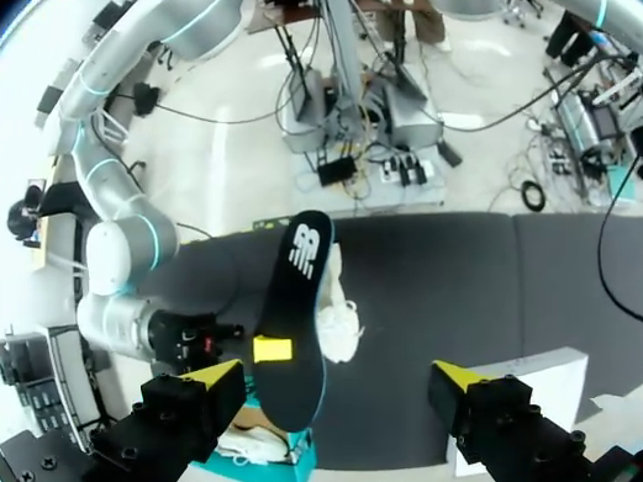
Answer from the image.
> How far does the point at [441, 85] lie from the point of view of this shot?
A. 0.8 meters
B. 1.4 meters
B. 1.4 meters
> What depth would a depth sensor at the camera report for the point at [230, 205]?
A. 1.6 meters
B. 3.4 meters
A. 1.6 meters
> How much further away from here is the point at [227, 163] than the point at [320, 379]?
A. 1.4 meters
B. 0.5 meters
C. 0.8 meters
A. 1.4 meters
> Range to the point at [410, 329]?
A. 0.3 meters
B. 0.6 meters
B. 0.6 meters
